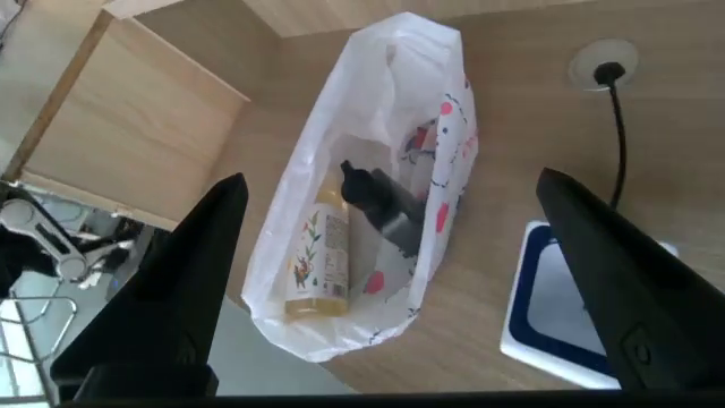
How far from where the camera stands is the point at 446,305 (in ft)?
1.195

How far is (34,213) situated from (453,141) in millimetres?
1861

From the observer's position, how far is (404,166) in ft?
1.452

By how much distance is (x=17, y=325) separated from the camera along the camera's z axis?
2810 millimetres

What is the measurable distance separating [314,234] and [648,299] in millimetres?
361

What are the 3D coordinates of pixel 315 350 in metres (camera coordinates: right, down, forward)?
(-0.047, 0.150, 0.364)

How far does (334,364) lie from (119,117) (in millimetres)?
510

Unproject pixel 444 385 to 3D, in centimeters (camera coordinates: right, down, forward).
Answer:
(7.4, 17.1, 33.8)

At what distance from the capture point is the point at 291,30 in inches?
26.78

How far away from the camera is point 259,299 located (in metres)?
0.361

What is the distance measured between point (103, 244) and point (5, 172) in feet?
5.380

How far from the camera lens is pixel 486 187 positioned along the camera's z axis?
0.389 metres

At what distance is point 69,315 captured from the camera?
259.4cm

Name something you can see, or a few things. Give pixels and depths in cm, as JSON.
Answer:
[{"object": "yellow bottle", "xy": [321, 255], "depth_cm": 41.0}]

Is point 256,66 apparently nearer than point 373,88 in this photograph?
No

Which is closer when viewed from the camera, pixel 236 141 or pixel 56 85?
pixel 56 85

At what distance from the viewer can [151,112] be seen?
0.618 meters

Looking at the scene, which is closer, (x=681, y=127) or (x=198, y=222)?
(x=198, y=222)
